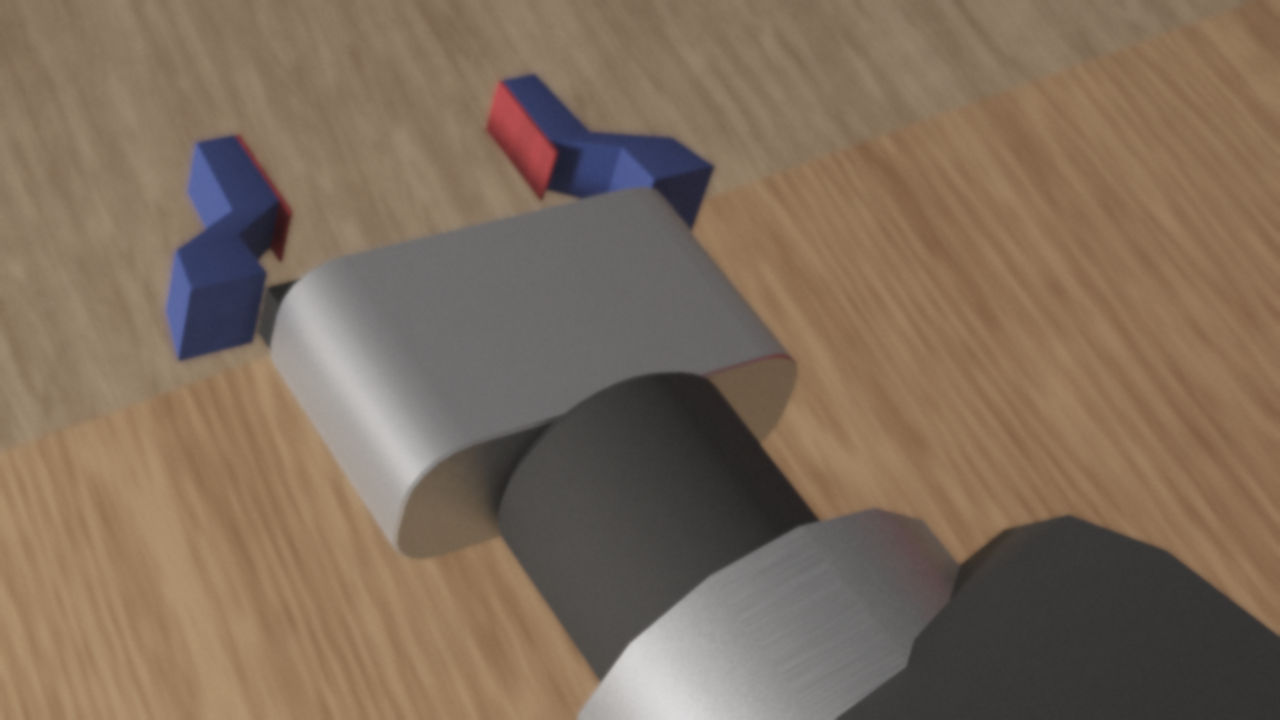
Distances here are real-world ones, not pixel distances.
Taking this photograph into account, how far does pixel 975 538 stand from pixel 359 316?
478mm

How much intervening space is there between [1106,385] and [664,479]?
1.745 ft

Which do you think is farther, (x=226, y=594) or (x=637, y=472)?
(x=226, y=594)

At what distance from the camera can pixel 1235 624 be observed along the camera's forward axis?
427 millimetres

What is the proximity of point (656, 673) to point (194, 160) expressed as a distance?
0.548ft

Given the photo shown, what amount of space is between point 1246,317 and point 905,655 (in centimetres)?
59.4

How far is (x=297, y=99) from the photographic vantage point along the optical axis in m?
2.327

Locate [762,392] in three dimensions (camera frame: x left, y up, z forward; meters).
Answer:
(-0.026, -0.007, 0.529)

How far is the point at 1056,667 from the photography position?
0.424m

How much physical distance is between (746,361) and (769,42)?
1834 mm

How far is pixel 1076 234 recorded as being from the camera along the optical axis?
3.390ft

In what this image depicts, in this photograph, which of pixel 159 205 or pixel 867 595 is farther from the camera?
pixel 159 205

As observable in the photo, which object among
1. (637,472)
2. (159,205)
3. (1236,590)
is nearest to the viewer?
(637,472)

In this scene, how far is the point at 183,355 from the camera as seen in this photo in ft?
1.692

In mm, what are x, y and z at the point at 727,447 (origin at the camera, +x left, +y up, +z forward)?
(-17, -17, 487)

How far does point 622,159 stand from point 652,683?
0.160 metres

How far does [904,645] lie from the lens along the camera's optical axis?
440mm

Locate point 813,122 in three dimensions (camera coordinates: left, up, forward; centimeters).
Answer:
(-15.4, 21.1, 225.2)

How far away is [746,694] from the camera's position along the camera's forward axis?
0.438 m

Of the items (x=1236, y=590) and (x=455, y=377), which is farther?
(x=1236, y=590)

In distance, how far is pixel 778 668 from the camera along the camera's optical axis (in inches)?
17.22

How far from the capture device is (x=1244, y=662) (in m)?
0.422

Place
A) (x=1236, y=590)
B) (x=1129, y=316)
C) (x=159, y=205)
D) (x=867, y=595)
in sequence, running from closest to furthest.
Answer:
(x=867, y=595) < (x=1236, y=590) < (x=1129, y=316) < (x=159, y=205)
